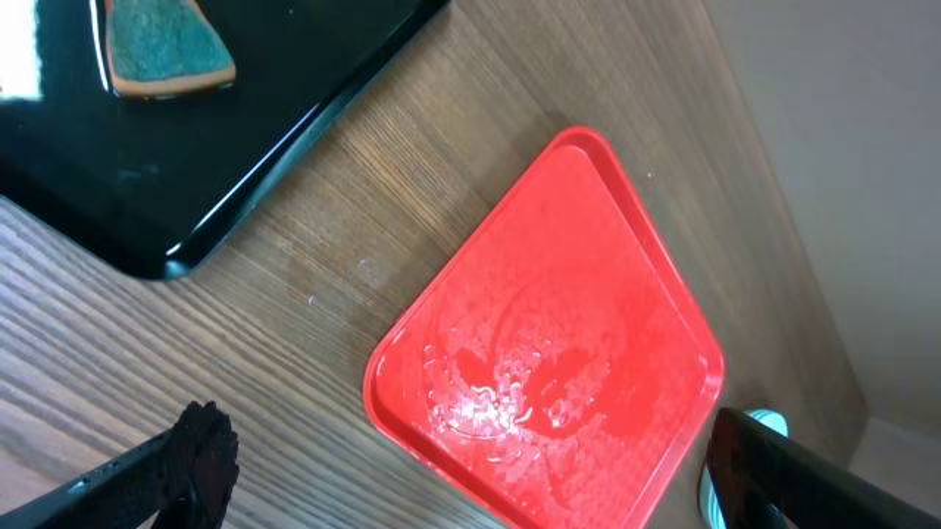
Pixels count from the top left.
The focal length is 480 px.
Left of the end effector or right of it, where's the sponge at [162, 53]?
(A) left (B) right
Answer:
A
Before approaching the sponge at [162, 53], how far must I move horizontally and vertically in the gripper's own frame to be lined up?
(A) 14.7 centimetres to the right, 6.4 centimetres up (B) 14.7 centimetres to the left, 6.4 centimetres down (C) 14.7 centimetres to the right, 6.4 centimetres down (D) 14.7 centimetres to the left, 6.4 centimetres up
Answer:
D
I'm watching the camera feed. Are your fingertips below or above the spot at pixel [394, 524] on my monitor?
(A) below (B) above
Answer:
B
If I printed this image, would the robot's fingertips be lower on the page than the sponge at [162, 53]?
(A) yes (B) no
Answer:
A
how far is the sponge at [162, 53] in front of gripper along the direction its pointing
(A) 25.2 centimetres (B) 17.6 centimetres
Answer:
B
